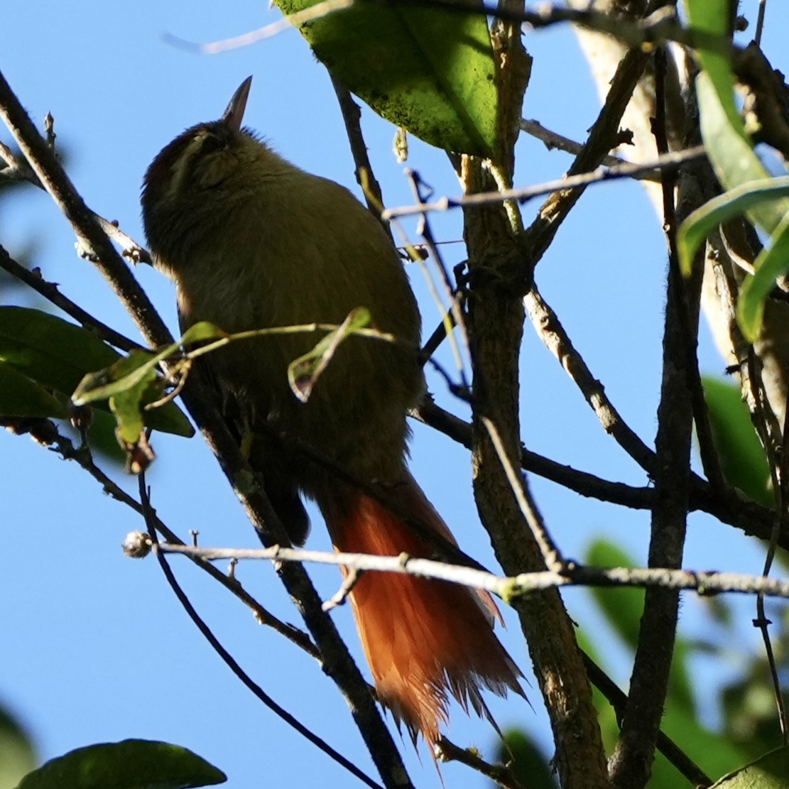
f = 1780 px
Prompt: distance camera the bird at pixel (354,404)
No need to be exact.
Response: 45 centimetres

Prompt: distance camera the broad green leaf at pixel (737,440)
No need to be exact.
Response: 43 centimetres

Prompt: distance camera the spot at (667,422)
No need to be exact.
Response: 37 centimetres

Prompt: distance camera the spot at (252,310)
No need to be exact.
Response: 44 centimetres

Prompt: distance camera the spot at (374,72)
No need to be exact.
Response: 35 centimetres

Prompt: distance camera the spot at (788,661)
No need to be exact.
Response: 42 centimetres

